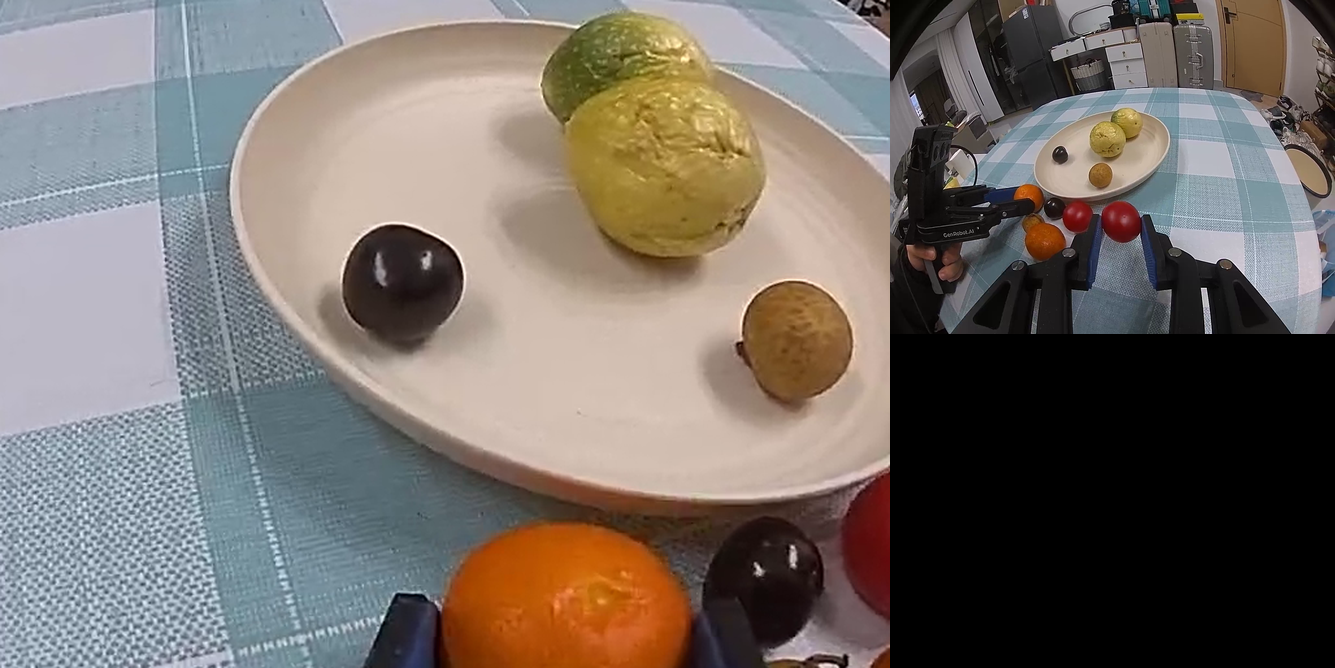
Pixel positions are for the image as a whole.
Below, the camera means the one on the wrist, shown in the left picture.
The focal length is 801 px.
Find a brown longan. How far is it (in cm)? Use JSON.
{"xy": [797, 342], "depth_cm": 17.8}
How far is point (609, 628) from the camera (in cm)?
11.2
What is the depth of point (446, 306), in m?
0.171
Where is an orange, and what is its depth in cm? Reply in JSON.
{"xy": [569, 658], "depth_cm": 10.9}
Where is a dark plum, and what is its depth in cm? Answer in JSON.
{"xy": [403, 283], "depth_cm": 16.4}
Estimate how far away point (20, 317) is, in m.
0.162
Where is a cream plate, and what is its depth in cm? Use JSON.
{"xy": [381, 119], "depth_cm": 22.8}
